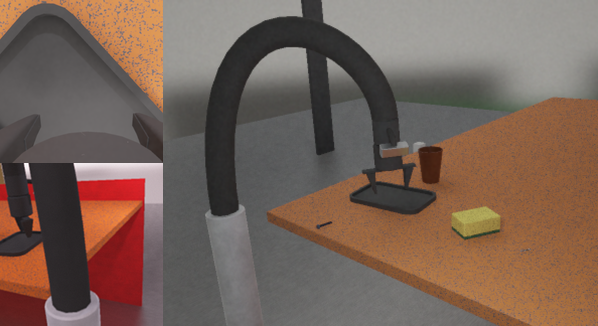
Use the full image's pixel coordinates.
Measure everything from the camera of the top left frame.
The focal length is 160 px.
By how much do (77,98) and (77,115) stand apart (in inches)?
0.73

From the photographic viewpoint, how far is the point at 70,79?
5.72 inches

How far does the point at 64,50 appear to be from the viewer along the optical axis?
0.454ft

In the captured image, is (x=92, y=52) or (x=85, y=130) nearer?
(x=92, y=52)

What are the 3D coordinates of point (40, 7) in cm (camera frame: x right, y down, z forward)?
(-3.1, -5.7, 12.2)

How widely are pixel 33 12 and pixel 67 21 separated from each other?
0.03 meters

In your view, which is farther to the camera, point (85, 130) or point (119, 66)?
point (85, 130)

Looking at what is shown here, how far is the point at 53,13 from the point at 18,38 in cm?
3.9

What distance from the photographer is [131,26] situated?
0.13 m

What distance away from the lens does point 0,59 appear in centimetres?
14.3

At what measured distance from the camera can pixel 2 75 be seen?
0.486 ft

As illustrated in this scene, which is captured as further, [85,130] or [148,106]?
[85,130]

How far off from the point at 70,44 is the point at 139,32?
61 millimetres

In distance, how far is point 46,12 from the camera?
122mm

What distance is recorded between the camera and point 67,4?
13.1 centimetres

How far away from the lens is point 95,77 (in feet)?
0.47

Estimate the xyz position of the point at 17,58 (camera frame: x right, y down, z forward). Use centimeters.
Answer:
(-5.7, -2.1, 14.3)
